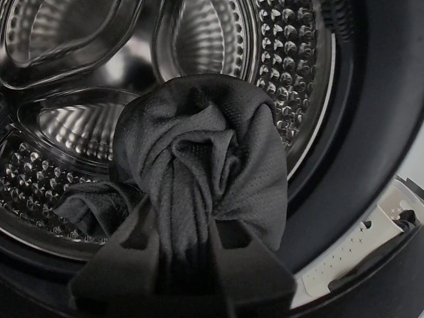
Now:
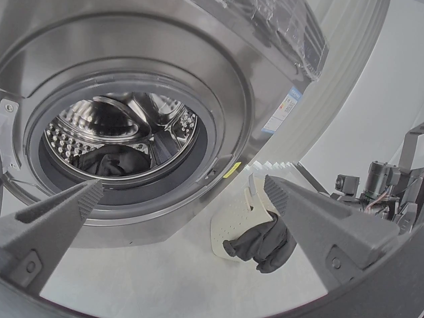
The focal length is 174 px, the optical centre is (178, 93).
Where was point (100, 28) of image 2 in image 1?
out of view
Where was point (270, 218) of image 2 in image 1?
[399, 230]
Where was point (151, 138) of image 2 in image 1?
hidden
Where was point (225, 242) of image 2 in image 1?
[336, 284]
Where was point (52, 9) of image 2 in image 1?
out of view
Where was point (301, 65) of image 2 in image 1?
out of view
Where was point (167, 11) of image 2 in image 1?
out of view
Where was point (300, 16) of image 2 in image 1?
out of view
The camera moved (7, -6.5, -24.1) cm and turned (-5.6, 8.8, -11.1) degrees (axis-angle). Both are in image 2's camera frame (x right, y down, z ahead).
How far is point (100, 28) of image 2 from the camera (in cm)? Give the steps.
Match in image 1: out of view, so can't triangulate
Depth by eye ~ 15.6 cm
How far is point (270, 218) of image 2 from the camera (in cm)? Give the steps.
Match in image 1: (399, 230)
Lens distortion: too large to triangulate
Depth by eye ~ 45.4 cm
